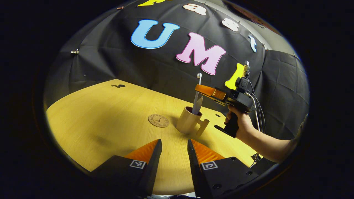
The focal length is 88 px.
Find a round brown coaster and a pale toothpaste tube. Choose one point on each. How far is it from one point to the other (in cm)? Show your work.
Round brown coaster: at (158, 120), depth ~ 35.0 cm
Pale toothpaste tube: at (198, 107), depth ~ 32.6 cm
Gap across the image ~ 16.8 cm
Depth gap = 35.0 - 32.6 = 2.4 cm
Straight-line distance = sqrt(gap across the image**2 + depth gap**2) = sqrt(16.8**2 + 2.4**2) = 17.0 cm
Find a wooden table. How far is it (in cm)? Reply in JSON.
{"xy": [110, 121], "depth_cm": 22.2}
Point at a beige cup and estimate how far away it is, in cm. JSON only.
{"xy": [189, 121], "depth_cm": 32.3}
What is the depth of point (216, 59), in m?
0.587
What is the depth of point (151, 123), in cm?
31.5
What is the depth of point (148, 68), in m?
0.600
